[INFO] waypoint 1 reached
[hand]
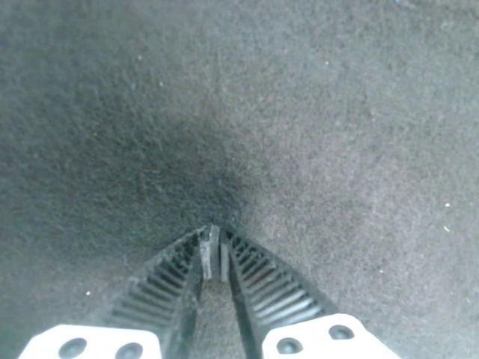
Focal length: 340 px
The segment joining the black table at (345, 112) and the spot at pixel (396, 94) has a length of 0.6 inches.
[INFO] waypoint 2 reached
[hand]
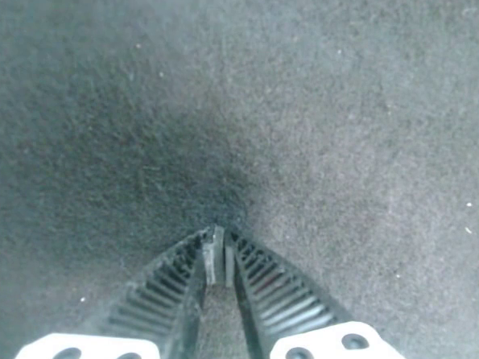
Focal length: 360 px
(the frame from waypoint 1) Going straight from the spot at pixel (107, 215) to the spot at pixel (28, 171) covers 1.3 inches.
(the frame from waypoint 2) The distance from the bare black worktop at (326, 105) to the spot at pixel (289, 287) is 2.4 inches.
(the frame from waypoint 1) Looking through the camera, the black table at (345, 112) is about 4.2 inches away.
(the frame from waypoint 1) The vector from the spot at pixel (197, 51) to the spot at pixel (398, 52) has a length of 2.5 inches.
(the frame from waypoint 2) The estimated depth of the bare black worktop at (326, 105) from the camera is 4.9 inches.
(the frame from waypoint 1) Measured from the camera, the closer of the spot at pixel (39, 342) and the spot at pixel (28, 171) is the spot at pixel (39, 342).
